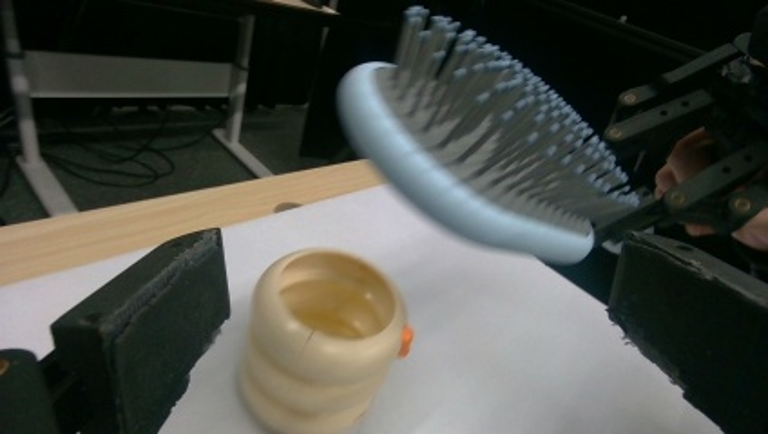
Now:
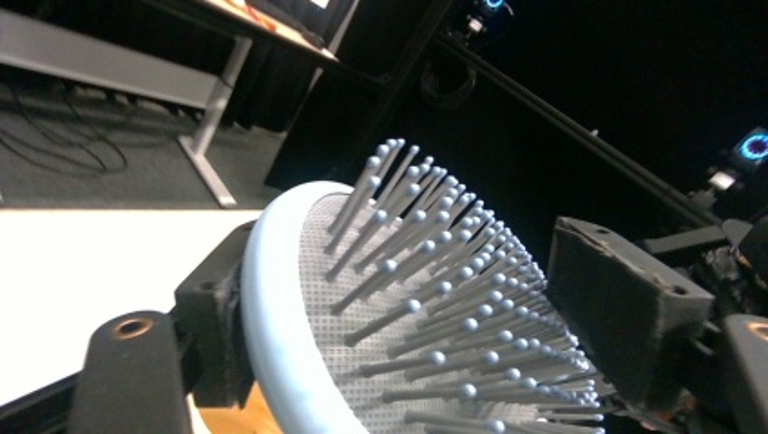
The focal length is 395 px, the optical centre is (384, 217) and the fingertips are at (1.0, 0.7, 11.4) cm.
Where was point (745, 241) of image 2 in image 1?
[750, 44]
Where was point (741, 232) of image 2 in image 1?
[748, 39]
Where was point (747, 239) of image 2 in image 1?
[751, 42]
